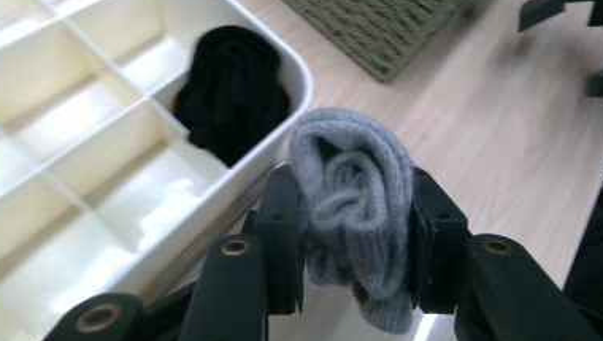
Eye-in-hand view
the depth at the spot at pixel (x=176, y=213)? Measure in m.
0.205 meters

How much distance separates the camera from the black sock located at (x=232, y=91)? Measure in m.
0.162 meters

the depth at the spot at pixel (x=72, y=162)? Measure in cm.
16.7 centimeters

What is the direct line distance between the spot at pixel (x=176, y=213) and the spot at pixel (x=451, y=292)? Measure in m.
0.172 meters

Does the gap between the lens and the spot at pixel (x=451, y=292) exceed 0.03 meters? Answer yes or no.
yes

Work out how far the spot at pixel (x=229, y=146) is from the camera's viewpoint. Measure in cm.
16.4 centimeters

